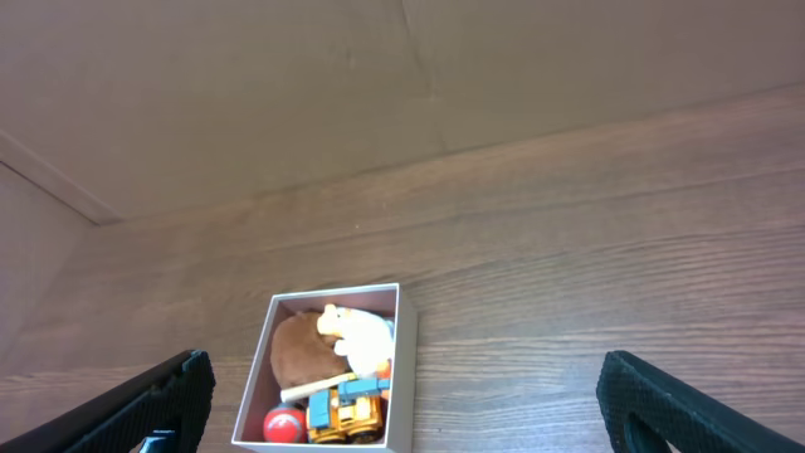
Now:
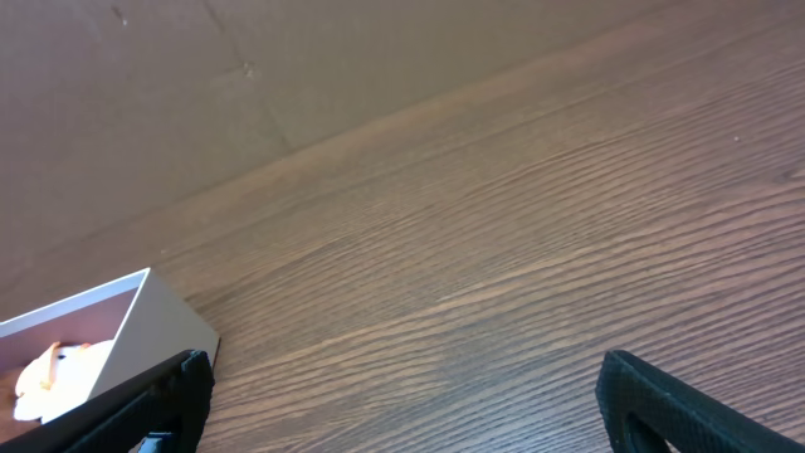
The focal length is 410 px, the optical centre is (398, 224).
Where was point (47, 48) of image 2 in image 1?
[295, 73]
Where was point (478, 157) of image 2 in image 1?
[605, 217]
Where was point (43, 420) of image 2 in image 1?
[349, 357]
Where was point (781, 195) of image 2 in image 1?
out of view
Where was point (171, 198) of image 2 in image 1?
[350, 173]
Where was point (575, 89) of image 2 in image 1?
[699, 168]
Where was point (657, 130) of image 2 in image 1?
[751, 238]
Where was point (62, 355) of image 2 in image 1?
[338, 314]
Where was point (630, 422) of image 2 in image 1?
on the gripper
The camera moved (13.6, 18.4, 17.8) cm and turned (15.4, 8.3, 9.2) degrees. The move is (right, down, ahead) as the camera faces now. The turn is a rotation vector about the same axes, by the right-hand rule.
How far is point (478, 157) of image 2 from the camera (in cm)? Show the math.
Match in image 1: (605, 217)
Lens distortion: small
Without the rotation = (605, 217) rotated by (-15.4, -8.3, -9.2) degrees = (544, 298)
Disparity in y = 298 − 157 = 141 px
Pixels from centre = 298 − 224 = 74 px
Depth = (focal length × move down − pixels from centre × move ahead) ÷ disparity = (410 × 18.4 − 74 × 17.8) ÷ 141 = (7544 − 1317.2) ÷ 141 = 6226.8 ÷ 141 = 44.2 cm
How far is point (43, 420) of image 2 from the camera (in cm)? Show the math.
Match in image 1: (349, 357)
Lens distortion: small
Without the rotation = (349, 357) rotated by (-15.4, -8.3, -9.2) degrees = (311, 513)
Disparity in x = 311 − 43 = 268 px
Pixels from centre = 311 − 398 = -87 px
Depth = (focal length × move right − pixels from centre × move ahead) ÷ disparity = (410 × 13.6 − (-87) × 17.8) ÷ 268 = (5576 − (-1548.6)) ÷ 268 = 7124.6 ÷ 268 = 26.6 cm
